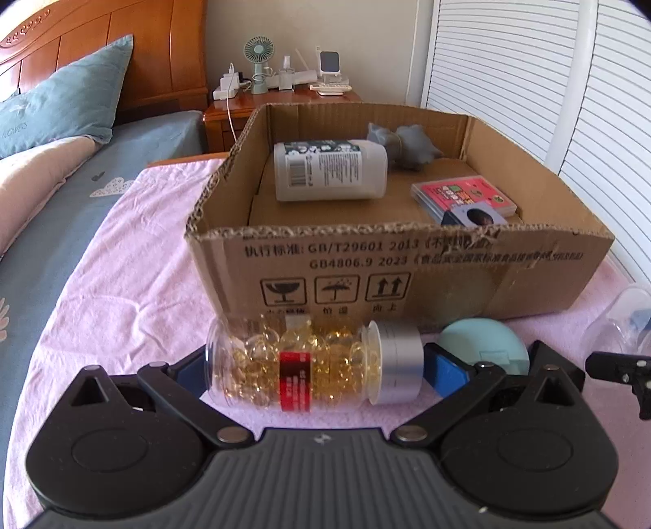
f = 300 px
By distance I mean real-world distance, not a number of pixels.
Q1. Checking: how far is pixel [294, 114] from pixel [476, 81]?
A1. It comes to 76.9 cm.

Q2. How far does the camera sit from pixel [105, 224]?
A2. 24.6 cm or so.

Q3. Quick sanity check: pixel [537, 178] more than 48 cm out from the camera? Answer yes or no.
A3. no

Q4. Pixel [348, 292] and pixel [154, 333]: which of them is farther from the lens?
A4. Probably pixel [154, 333].

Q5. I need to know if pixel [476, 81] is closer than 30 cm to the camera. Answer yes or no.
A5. no

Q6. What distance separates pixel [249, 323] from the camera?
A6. 14.4 cm from the camera.

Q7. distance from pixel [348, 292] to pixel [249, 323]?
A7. ~5.0 cm

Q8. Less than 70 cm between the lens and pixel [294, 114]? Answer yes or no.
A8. yes

